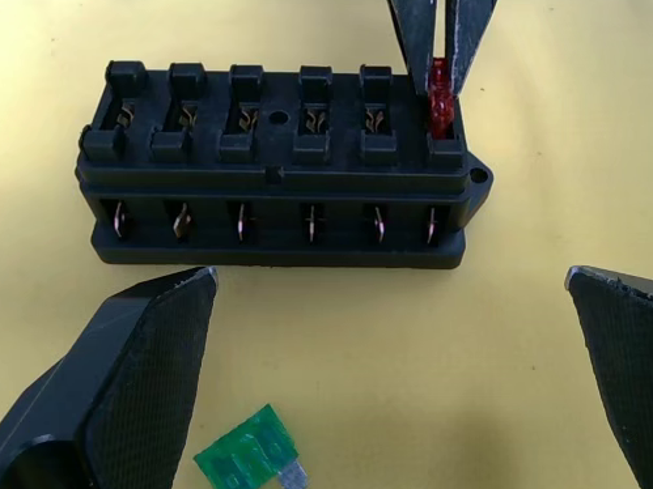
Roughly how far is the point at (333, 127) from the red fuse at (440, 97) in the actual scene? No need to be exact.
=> 3 cm
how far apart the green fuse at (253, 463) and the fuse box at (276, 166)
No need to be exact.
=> 6 cm
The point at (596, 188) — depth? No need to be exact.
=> 14 cm
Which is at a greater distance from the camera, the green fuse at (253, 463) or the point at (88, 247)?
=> the point at (88, 247)
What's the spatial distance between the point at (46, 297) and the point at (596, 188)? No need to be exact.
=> 15 cm
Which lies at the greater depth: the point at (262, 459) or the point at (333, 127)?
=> the point at (333, 127)
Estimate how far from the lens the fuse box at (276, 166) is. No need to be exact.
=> 12 cm
